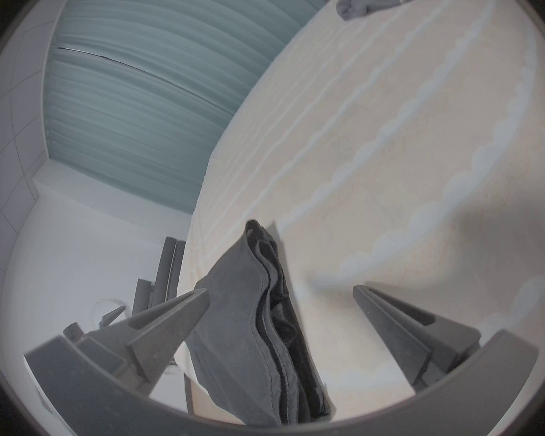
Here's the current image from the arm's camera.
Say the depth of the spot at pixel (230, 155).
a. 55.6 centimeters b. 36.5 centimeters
a. 55.6 centimeters
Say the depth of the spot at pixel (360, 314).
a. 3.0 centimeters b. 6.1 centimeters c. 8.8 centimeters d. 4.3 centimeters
c. 8.8 centimeters
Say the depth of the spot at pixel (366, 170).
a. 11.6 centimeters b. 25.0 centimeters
a. 11.6 centimeters
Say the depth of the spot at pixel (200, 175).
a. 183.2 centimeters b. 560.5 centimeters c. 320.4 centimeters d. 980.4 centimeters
a. 183.2 centimeters
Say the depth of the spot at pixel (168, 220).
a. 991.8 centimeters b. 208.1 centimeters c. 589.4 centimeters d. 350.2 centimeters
b. 208.1 centimeters
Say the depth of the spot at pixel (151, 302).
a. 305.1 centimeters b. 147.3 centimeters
b. 147.3 centimeters
